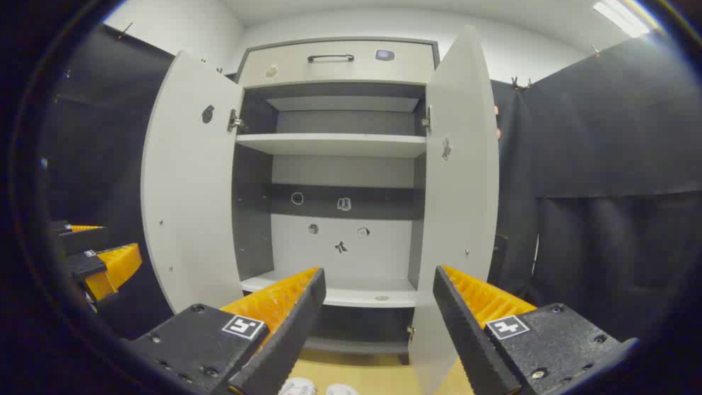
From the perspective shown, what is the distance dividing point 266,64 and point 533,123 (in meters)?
1.30

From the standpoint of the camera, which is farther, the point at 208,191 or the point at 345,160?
the point at 345,160

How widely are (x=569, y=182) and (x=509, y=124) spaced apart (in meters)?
0.48

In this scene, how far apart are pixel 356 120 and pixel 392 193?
0.977ft

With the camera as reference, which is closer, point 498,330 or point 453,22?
point 498,330

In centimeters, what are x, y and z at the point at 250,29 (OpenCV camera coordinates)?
(-85.4, -144.9, 115.8)

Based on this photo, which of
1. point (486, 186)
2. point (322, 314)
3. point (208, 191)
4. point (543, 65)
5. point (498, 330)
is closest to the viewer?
point (498, 330)

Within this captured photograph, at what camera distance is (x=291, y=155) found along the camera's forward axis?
0.73 meters

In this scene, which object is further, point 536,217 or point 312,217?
point 536,217

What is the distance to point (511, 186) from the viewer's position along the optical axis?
3.038ft

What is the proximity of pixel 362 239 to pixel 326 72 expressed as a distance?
0.56 metres

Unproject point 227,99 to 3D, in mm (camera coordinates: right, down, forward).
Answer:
(-299, -249, 428)

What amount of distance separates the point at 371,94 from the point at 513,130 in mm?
879

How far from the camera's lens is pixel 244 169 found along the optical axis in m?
0.56

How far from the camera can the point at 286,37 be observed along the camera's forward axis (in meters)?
1.14

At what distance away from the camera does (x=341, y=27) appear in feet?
3.66

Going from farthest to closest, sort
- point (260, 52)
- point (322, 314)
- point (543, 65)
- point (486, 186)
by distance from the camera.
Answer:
point (543, 65), point (322, 314), point (260, 52), point (486, 186)

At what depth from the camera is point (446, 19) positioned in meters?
1.06

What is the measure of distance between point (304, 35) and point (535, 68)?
1.64 meters

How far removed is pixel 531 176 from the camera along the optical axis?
0.91m

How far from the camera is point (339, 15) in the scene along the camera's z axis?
1.12 m

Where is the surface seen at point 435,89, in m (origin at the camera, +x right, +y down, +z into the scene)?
(0.170, -0.251, 0.391)

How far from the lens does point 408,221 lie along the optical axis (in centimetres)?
69.8
